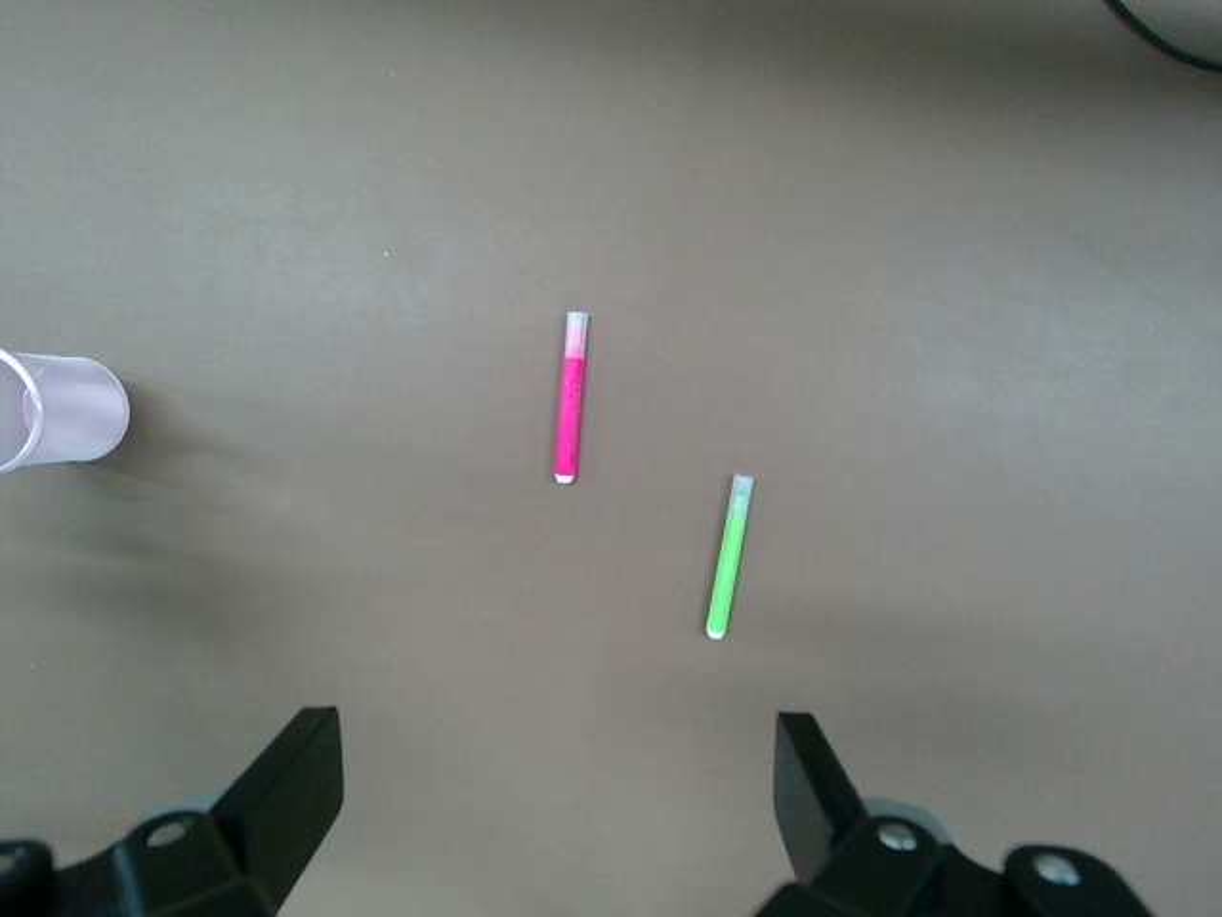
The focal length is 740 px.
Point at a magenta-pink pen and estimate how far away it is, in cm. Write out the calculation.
Pixel: (575, 329)
Opposite edges: (564, 482), (576, 313)
Size in pixels = √((576 − 564)² + (482 − 313)²) = 169 px
True size ≈ 13.2 cm
Distance from the camera = focal length × true size ÷ size in pixels = 740 × 13.2 ÷ 169 = 57.8 cm
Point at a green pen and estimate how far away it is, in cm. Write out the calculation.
Pixel: (739, 491)
Opposite edges: (714, 638), (743, 477)
Size in pixels = √((743 − 714)² + (638 − 477)²) = 164 px
True size ≈ 13.2 cm
Distance from the camera = focal length × true size ÷ size in pixels = 740 × 13.2 ÷ 164 = 59.6 cm
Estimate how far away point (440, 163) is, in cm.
56.9
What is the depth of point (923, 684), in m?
0.606
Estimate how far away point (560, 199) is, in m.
0.572
